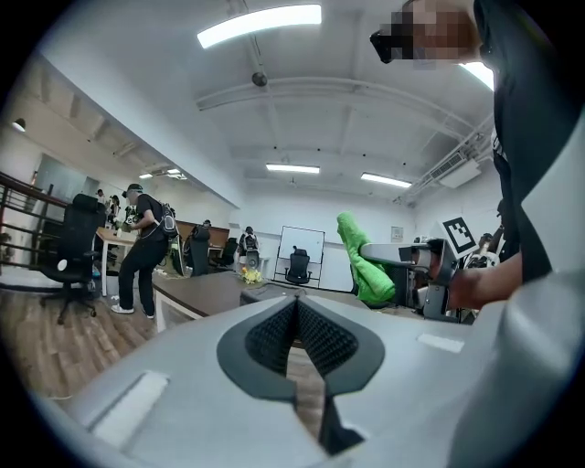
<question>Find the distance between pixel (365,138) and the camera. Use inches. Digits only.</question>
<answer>90.3</answer>
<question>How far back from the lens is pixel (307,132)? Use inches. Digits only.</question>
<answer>96.6</answer>
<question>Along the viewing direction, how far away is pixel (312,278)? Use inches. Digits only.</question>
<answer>141.0</answer>
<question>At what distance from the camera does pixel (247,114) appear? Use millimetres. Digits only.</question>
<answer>2131</answer>
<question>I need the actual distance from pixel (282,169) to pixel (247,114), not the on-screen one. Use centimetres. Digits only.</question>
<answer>134.0</answer>
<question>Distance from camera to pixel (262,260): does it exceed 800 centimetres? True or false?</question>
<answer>False</answer>
